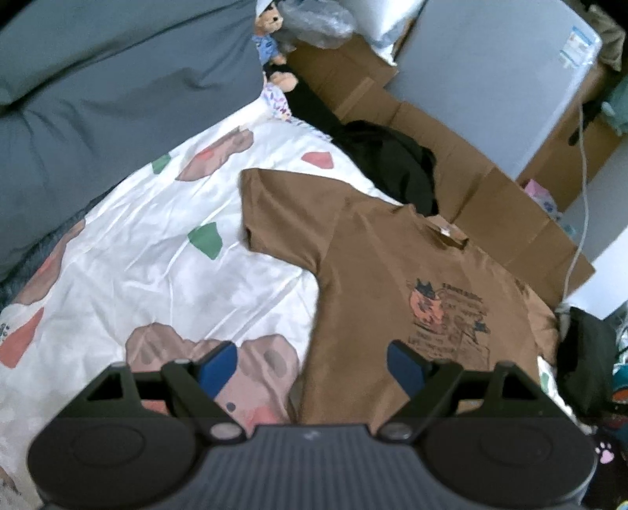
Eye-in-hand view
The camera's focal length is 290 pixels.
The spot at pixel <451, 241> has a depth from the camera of 63.7 centimetres.
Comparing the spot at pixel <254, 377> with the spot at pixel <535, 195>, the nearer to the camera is the spot at pixel <254, 377>.
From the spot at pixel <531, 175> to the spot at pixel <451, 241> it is 54.6 centimetres.
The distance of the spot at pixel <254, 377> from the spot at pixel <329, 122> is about 66.6 centimetres.
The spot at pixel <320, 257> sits 45.2 centimetres from the camera.
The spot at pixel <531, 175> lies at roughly 77.2 centimetres from the camera.
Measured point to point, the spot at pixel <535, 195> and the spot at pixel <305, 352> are 98.3 centimetres apart.
